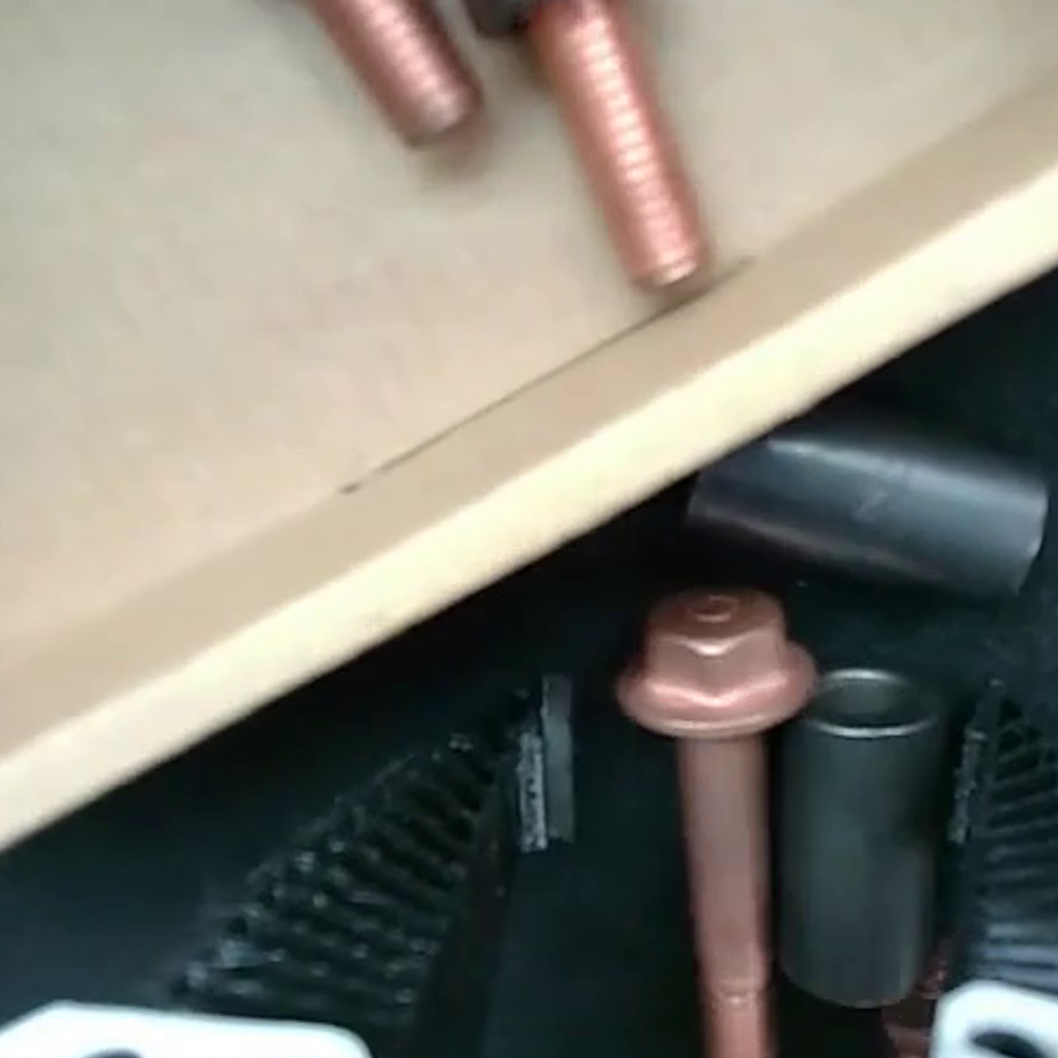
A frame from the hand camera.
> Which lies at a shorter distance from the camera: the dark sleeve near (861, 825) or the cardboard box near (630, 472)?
cardboard box
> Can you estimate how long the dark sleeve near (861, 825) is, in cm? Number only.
3.8
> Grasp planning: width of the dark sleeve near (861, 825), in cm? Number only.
1.8
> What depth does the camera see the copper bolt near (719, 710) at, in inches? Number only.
4.2
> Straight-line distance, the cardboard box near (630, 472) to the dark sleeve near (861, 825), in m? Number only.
0.054
